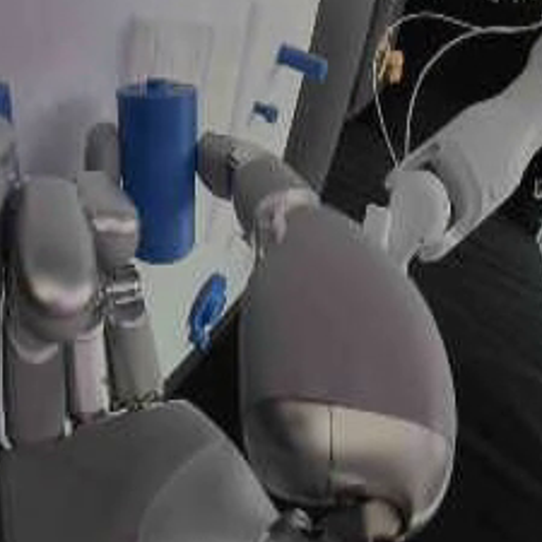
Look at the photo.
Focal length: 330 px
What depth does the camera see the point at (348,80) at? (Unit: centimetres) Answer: Around 62.7 cm.
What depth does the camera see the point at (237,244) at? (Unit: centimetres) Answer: Around 38.4 cm.
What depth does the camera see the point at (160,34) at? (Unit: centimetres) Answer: Around 13.9 cm.
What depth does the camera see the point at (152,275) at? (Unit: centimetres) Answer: Around 23.4 cm.
